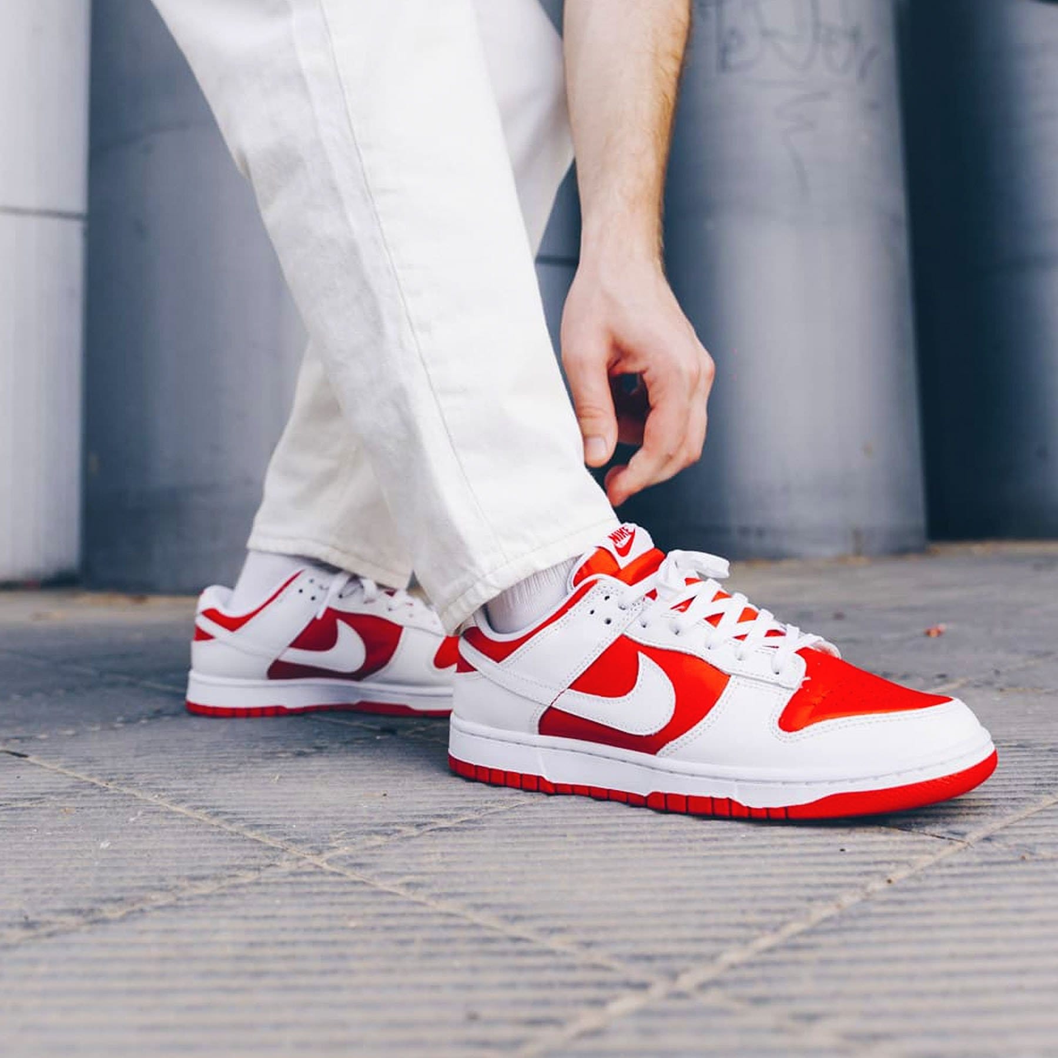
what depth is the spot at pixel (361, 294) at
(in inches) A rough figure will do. 34 in
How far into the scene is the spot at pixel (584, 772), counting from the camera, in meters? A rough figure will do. 0.89 m
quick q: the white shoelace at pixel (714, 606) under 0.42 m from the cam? no
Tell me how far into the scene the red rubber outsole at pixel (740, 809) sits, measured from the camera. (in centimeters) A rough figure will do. 83 cm
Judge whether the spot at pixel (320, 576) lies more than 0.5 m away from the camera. yes
